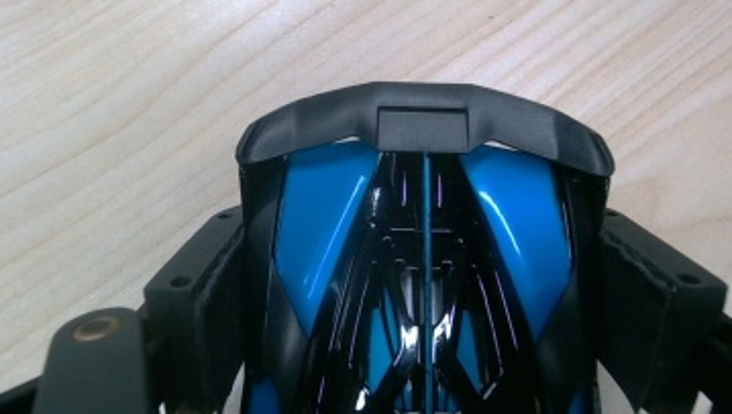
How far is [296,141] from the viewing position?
7.6cm

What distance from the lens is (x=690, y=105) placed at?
121 mm

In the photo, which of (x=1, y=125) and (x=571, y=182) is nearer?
(x=571, y=182)

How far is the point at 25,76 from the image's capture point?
12.7 centimetres

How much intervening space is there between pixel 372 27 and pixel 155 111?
6.6cm

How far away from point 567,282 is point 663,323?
0.014 m

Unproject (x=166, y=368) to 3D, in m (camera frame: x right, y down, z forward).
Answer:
(-0.029, 0.023, 0.065)

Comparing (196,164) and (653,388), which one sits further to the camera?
(196,164)

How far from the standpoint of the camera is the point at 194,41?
0.426 feet

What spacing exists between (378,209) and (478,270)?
20 millimetres

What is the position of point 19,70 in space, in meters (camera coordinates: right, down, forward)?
(-0.101, -0.040, 0.128)

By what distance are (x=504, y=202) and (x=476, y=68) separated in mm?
65

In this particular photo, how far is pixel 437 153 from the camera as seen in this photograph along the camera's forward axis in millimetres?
76

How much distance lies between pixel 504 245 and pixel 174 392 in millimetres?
56

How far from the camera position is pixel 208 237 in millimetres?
78

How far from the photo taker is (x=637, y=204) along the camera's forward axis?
11.2cm

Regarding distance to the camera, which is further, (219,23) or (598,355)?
(219,23)

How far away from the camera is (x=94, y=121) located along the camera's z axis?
0.401 ft

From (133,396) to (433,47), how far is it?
11.3 centimetres

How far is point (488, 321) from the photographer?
73mm

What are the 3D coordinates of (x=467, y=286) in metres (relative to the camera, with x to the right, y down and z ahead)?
(0.017, 0.013, 0.074)
